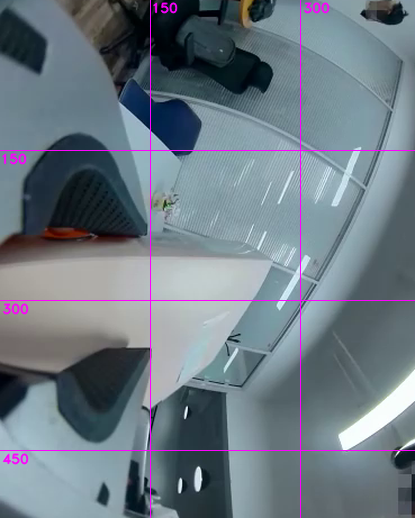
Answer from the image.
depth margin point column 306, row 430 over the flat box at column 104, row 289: 1.44 meters
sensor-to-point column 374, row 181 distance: 1.12 meters
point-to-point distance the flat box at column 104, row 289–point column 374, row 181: 2.09 meters
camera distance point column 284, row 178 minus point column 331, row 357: -0.47 meters
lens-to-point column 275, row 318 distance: 1.67 meters
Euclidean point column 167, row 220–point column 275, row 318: 1.48 meters
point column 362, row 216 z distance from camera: 1.24 meters
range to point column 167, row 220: 1.47 meters
